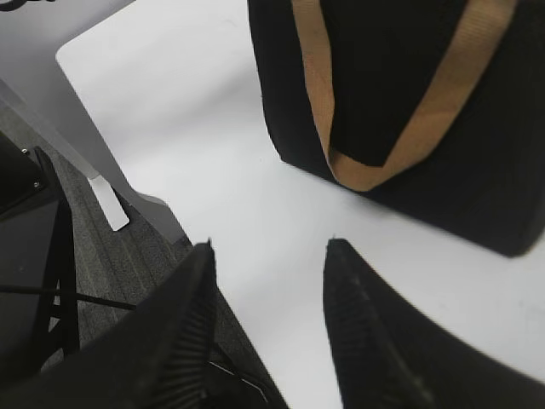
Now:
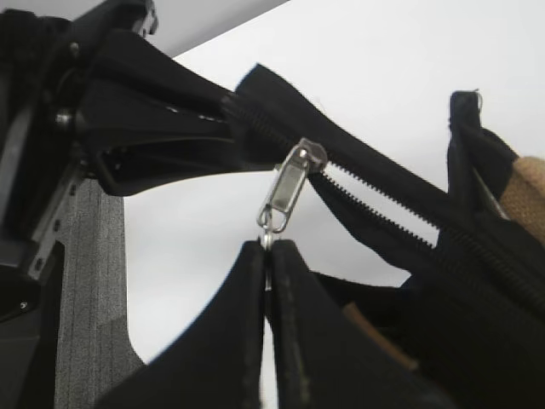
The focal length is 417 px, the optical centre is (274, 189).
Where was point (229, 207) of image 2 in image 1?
[193, 97]
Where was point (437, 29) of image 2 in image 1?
out of view
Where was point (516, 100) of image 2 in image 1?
out of view
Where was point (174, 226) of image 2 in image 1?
[151, 121]
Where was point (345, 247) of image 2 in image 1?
hidden
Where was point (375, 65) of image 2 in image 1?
out of view
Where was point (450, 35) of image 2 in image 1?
out of view
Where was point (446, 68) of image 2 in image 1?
out of view
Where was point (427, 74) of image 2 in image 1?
out of view
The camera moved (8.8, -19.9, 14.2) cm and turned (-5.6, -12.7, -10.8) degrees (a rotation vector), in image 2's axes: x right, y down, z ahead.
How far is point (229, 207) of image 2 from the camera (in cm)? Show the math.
In image 1: (193, 97)
Lens distortion: small
Corrected for the turn = (193, 97) rotated by (5.6, 12.7, 10.8) degrees = (308, 50)
Parallax in y = 50 − 207 = -157 px
Pixels from centre = 50 − 189 = -139 px
Depth = (focal length × move down − pixels from centre × move ahead) / parallax = (417 × (-19.9) − (-139) × 14.2) / (-157) = (-8298.3 − (-1973.8)) / (-157) = -6324.5 / (-157) = 40.3 cm
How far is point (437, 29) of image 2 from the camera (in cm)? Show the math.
In image 1: out of view, so can't triangulate
Depth ≈ 41.8 cm
